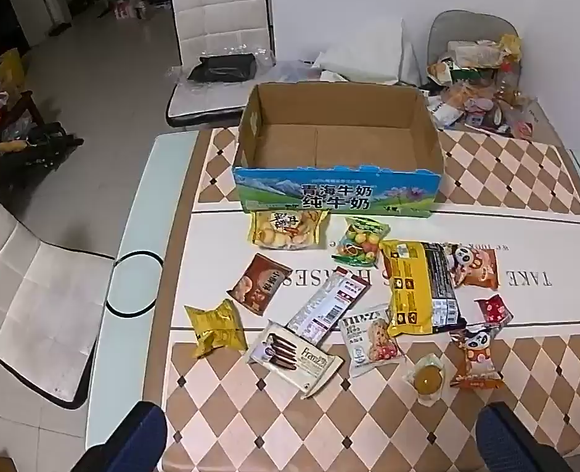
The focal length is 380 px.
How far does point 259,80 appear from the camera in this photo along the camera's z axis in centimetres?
134.8

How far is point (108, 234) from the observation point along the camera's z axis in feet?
4.93

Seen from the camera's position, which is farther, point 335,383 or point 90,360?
point 90,360

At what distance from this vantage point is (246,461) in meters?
0.41

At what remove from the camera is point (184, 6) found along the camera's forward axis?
128.3cm

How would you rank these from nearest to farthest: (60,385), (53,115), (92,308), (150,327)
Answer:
(150,327) < (60,385) < (92,308) < (53,115)

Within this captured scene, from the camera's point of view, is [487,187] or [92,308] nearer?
[487,187]

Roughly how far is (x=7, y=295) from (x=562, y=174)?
147.4 centimetres

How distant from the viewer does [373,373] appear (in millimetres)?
474

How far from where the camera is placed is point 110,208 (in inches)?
62.56

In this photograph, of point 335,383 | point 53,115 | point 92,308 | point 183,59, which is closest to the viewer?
point 335,383

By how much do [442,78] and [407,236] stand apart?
2.701 ft

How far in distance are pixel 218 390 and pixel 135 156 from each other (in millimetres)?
1591

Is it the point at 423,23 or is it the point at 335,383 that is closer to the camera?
the point at 335,383

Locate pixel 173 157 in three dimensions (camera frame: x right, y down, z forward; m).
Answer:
(-0.238, -0.165, 0.744)

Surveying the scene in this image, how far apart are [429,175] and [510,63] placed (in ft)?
3.03

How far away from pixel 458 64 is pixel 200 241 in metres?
1.04

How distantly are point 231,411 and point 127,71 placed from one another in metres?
2.60

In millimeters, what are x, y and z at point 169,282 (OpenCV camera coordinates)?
(-191, 68, 574)

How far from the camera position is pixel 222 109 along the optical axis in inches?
50.11

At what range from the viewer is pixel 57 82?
8.054 feet

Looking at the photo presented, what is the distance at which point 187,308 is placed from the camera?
51.9 cm

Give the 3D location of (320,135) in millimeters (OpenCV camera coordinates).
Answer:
(58, -201, 736)
